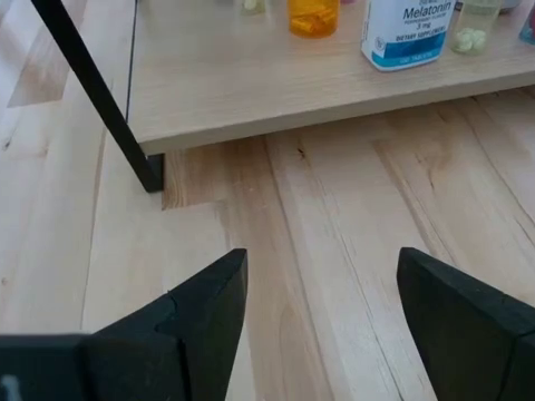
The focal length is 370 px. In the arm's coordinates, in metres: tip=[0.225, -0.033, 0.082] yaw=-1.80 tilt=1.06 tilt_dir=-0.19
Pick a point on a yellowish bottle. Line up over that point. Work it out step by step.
Yellowish bottle: at (307, 28)
Where the gripper would land: (327, 361)
Offset right in the picture ≈ -0.005 m
Offset up in the picture ≈ 0.222 m
Picture right, in the arm's axes = (cos(yaw), sin(yaw)) = (cos(-1.80), sin(-1.80)) = (-0.227, -0.974)
Picture up, in the arm's axes = (-sin(yaw), cos(yaw)) = (0.974, -0.227)
Move = offset right × picture right + offset up × picture up = -0.005 × (-0.227, -0.974) + 0.222 × (0.974, -0.227) = (0.217, -0.046) m
New position = tip + move = (0.225, -0.033) + (0.217, -0.046) = (0.442, -0.079) m
Distance to move = √(0.217² + (-0.046)²) = 0.222 m
Lined up before moving (within 0.02 m)? 0.222 ≥ 0.02, so no
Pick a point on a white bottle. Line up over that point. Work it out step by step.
White bottle: at (406, 23)
Where the gripper would land: (327, 361)
Offset right in the picture ≈ 0.054 m
Offset up in the picture ≈ 0.166 m
Picture right, in the arm's axes = (cos(yaw), sin(yaw)) = (cos(-1.80), sin(-1.80)) = (-0.227, -0.974)
Picture up, in the arm's axes = (-sin(yaw), cos(yaw)) = (0.974, -0.227)
Move = offset right × picture right + offset up × picture up = 0.054 × (-0.227, -0.974) + 0.166 × (0.974, -0.227) = (0.149, -0.090) m
New position = tip + move = (0.225, -0.033) + (0.149, -0.090) = (0.374, -0.123) m
Distance to move = √(0.149² + (-0.090)²) = 0.174 m
Lined up before moving (within 0.02 m)? 0.174 ≥ 0.02, so no
